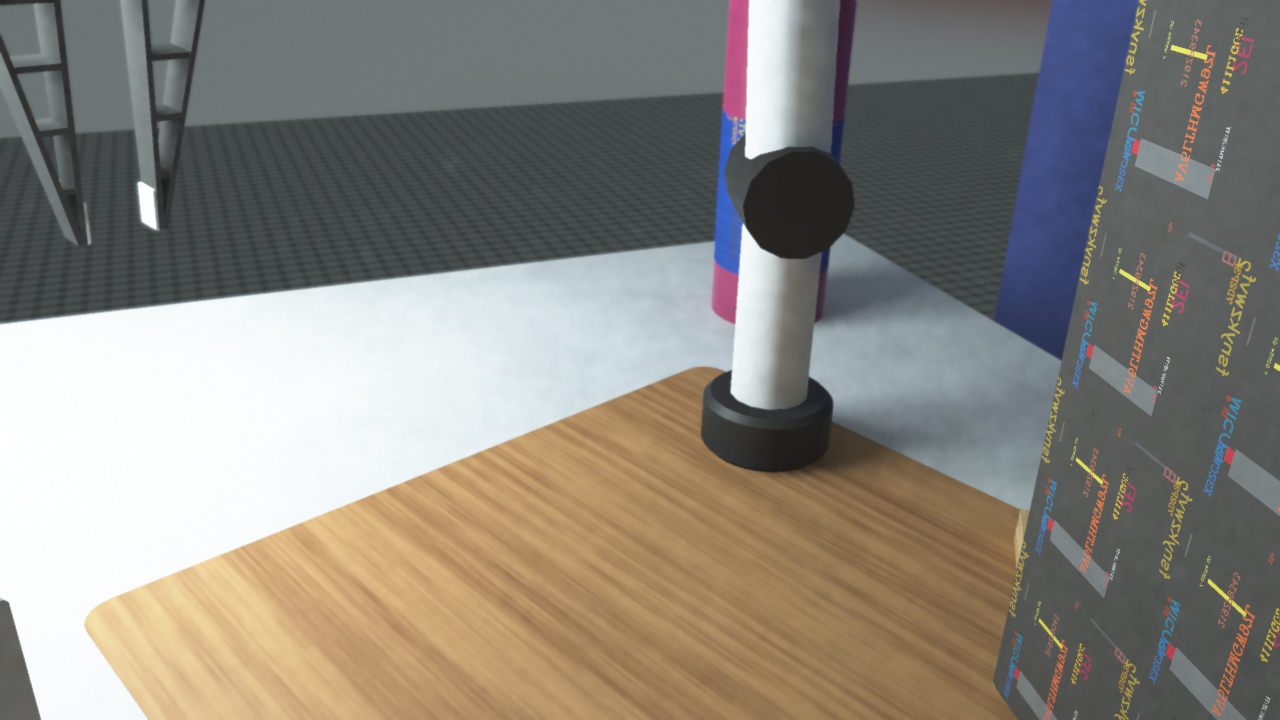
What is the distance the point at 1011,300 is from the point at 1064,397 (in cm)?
79.2

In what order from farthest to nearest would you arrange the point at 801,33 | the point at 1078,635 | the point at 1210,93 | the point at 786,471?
the point at 786,471
the point at 801,33
the point at 1078,635
the point at 1210,93

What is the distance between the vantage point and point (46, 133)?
1.731 ft

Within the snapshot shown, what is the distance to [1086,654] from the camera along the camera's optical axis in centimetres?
41.2

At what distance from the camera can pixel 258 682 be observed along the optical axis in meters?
0.473

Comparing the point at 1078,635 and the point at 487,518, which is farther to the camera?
the point at 487,518

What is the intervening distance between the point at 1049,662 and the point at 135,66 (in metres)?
0.512

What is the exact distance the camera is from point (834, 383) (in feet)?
2.460

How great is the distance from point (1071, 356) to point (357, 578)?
344 millimetres

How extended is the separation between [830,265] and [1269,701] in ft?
2.165

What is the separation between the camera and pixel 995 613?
1.738 feet

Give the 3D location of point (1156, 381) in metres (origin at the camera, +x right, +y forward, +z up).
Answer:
(0.170, 0.363, -0.007)

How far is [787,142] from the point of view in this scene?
570mm

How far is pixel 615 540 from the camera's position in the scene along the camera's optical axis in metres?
0.576

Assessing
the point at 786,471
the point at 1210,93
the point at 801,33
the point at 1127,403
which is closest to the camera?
the point at 1210,93

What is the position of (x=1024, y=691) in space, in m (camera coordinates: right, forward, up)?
(0.160, 0.458, -0.138)

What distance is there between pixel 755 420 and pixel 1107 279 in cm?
26.8

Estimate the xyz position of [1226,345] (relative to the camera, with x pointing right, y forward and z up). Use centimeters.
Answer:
(17.6, 33.1, 0.4)

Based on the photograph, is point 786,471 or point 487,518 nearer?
point 487,518

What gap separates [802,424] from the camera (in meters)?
0.628

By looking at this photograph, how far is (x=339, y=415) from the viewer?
690mm

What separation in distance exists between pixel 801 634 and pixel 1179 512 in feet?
0.659
